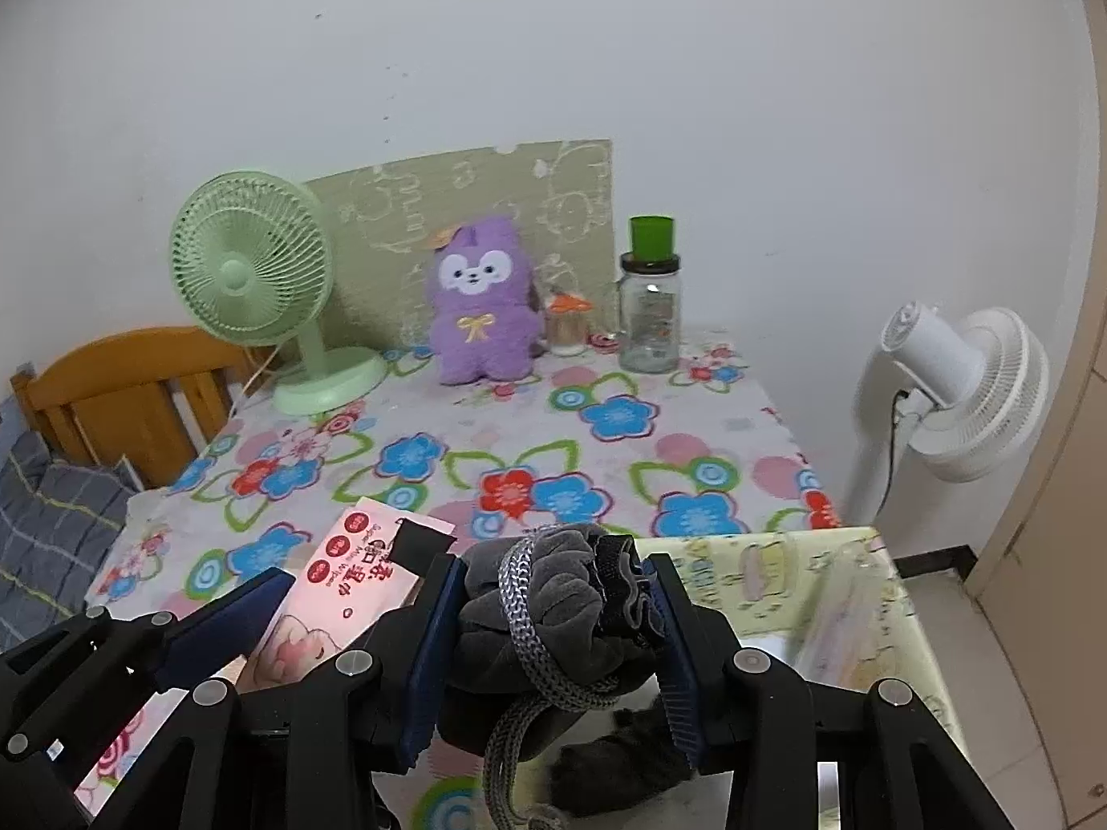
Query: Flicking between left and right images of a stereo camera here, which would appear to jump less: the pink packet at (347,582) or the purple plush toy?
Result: the purple plush toy
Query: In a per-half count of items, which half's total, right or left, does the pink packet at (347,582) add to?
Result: left
